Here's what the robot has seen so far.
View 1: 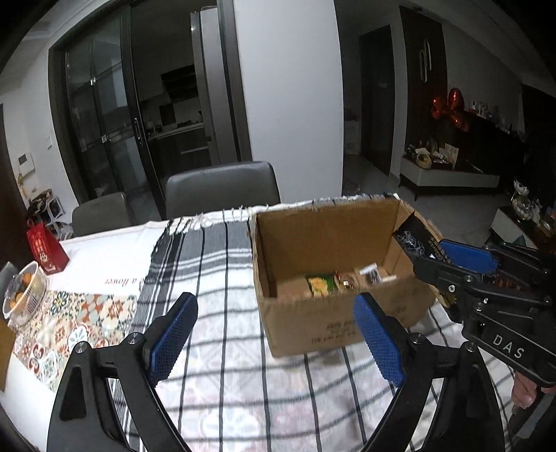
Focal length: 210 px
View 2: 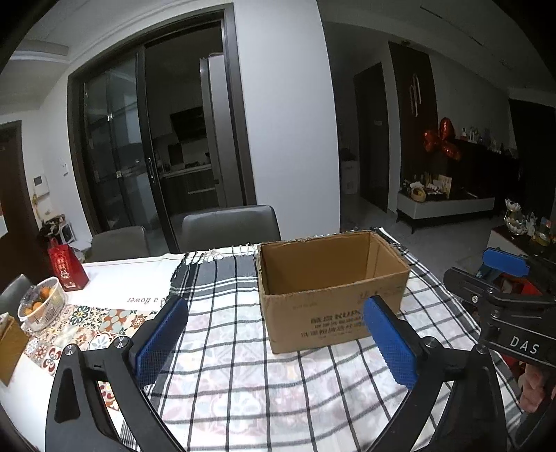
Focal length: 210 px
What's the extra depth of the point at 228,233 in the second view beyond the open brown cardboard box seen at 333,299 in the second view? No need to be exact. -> It's 0.48m deeper.
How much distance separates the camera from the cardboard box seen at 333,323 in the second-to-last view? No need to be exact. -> Maybe 0.21m.
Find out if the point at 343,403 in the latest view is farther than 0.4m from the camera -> nope
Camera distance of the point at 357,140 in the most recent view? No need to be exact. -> About 3.15m from the camera.
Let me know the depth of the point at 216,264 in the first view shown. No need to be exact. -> Depth: 0.44m.
